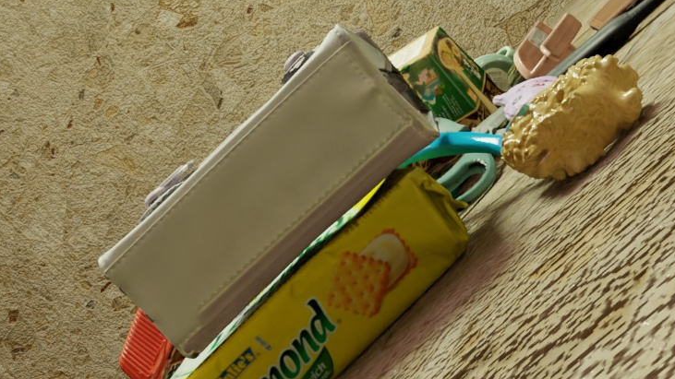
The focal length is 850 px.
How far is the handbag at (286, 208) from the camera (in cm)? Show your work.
Edge pixels: (146, 315), (396, 70)
Real size across the line of sight ≈ 22.0 cm
Size in the image = √((396 − 146)² + (315 − 70)²) = 350 px
Distance from the camera = focal length × real size / size in the image = 850 × 22.0 / 350 = 53.4 cm
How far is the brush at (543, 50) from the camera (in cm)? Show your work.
Edge pixels: (517, 71), (576, 18)
Real size across the line of sight ≈ 8.6 cm
Size in the image = √((576 − 517)² + (71 − 18)²) = 79 px
Distance from the camera = focal length × real size / size in the image = 850 × 8.6 / 79 = 92.5 cm
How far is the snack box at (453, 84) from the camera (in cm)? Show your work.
Edge pixels: (416, 38), (481, 121)
Real size across the line of sight ≈ 10.3 cm
Size in the image = √((481 − 416)² + (121 − 38)²) = 105 px
Distance from the camera = focal length × real size / size in the image = 850 × 10.3 / 105 = 83.4 cm
